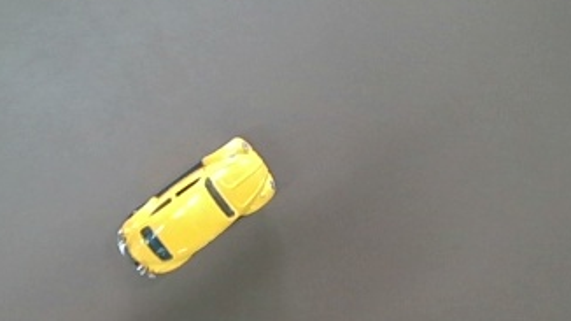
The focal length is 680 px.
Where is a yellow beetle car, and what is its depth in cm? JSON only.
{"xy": [228, 185], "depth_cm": 43.4}
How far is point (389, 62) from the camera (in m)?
0.458
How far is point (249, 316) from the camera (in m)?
0.483
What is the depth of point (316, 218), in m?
0.474
